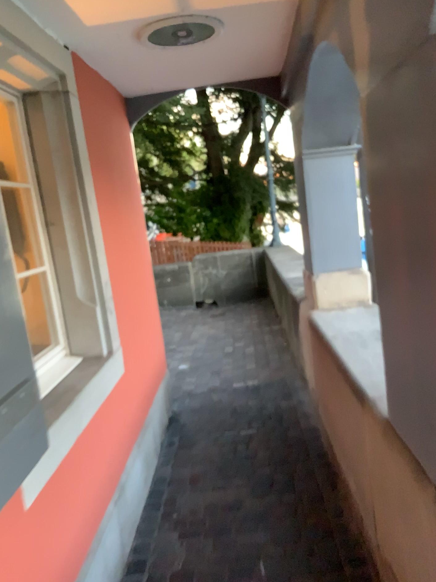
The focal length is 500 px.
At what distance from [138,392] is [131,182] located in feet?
3.95

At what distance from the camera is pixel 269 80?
3.17 metres

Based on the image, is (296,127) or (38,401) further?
(296,127)

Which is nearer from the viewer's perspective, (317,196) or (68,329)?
(68,329)

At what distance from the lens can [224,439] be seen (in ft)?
10.1

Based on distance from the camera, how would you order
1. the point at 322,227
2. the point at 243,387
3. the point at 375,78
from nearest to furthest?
the point at 375,78 < the point at 322,227 < the point at 243,387

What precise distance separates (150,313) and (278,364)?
152cm

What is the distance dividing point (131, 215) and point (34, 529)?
5.81 feet

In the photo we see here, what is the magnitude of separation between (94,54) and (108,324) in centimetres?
128

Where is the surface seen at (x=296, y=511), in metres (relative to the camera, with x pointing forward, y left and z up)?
(2.31, -0.36, -1.01)

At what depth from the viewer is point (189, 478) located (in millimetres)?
2687

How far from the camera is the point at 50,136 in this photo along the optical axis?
7.11 feet

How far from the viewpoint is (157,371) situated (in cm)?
345

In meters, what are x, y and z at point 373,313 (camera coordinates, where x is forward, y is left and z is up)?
(2.96, -0.92, -0.13)

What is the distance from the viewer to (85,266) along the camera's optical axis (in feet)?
7.46

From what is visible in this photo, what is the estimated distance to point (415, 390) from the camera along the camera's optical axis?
1.20 metres

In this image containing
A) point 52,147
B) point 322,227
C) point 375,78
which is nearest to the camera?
point 375,78

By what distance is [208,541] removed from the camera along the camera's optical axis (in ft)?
7.13

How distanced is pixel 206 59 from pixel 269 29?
1.43 feet

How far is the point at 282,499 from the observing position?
240cm

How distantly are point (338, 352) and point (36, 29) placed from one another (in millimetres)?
1778

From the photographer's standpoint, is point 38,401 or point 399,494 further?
point 38,401

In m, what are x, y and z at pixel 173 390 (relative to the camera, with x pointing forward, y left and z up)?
(4.05, 0.36, -0.80)
